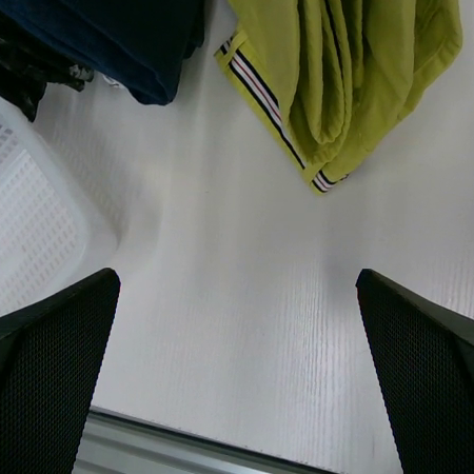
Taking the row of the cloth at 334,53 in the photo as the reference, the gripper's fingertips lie below it.
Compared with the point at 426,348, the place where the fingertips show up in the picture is higher.
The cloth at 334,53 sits 14.2 cm from the gripper's fingertips.
